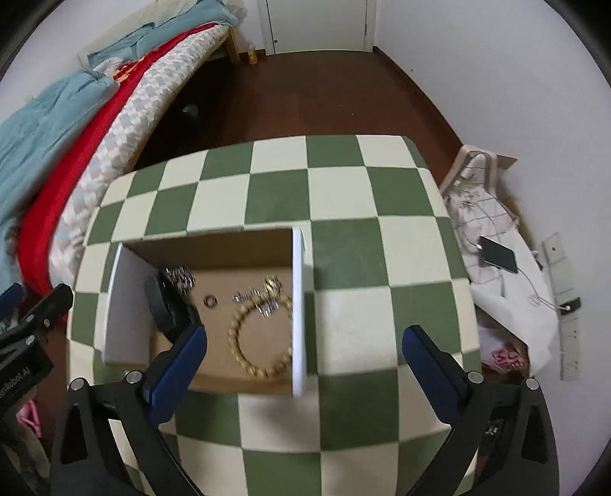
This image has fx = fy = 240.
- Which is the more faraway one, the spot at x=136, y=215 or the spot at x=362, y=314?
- That would be the spot at x=136, y=215.
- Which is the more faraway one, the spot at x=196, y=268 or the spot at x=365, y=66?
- That would be the spot at x=365, y=66.
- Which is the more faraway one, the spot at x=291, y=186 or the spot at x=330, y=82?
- That would be the spot at x=330, y=82.
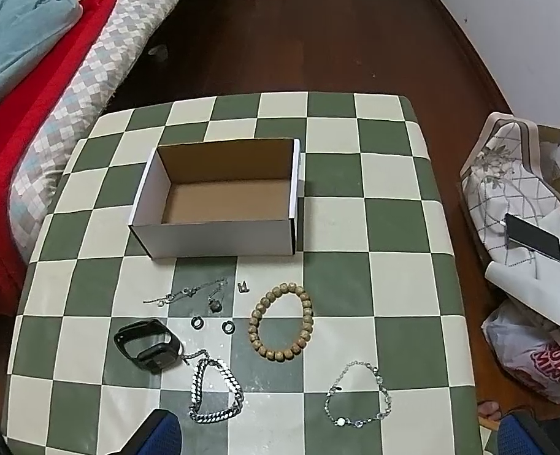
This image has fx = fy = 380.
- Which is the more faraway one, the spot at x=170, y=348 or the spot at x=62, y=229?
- That would be the spot at x=62, y=229.
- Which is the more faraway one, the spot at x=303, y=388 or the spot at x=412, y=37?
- That would be the spot at x=412, y=37.
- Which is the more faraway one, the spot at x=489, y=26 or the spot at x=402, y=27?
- That would be the spot at x=402, y=27.
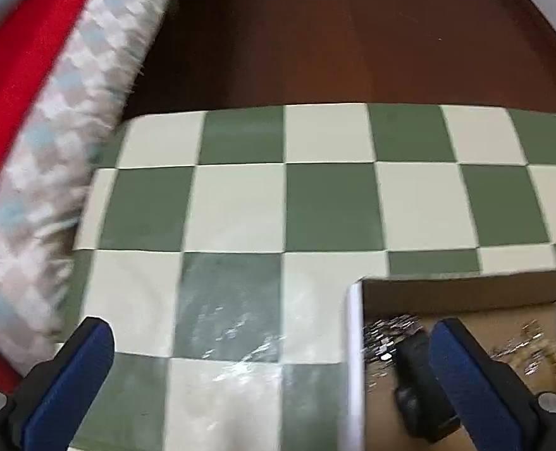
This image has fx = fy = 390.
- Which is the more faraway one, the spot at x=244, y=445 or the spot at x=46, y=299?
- That would be the spot at x=46, y=299.
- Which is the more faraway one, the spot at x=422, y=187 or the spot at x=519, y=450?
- That would be the spot at x=422, y=187.
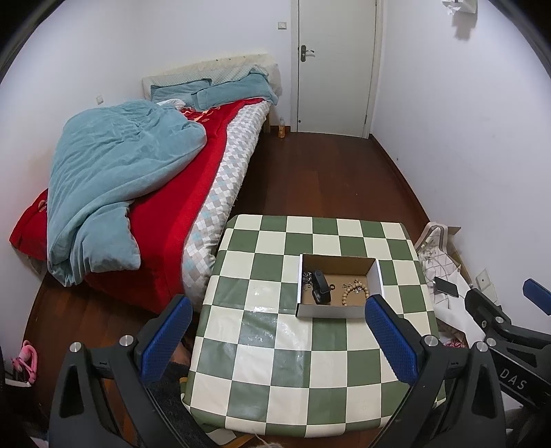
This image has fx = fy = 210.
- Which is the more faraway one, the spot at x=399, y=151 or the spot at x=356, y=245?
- That would be the spot at x=399, y=151.
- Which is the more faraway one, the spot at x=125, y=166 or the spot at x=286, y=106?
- That would be the spot at x=286, y=106.
